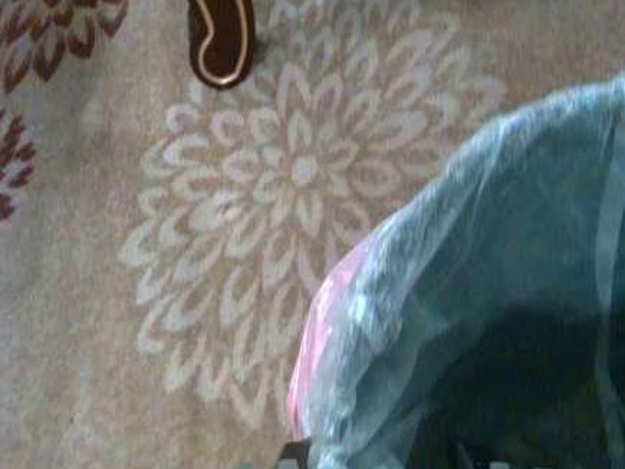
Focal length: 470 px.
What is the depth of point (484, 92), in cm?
49.5
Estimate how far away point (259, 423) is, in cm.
42.9
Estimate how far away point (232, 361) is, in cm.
45.7
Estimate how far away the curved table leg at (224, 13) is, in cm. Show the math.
True size ≈ 7.1 cm
Opposite edges: (188, 22), (251, 7)
Apparent size = √((251 − 188)² + (22 − 7)²) = 65 px
Distance from the camera = focal length × true size / apparent size = 470 × 7.1 / 65 = 51.3 cm
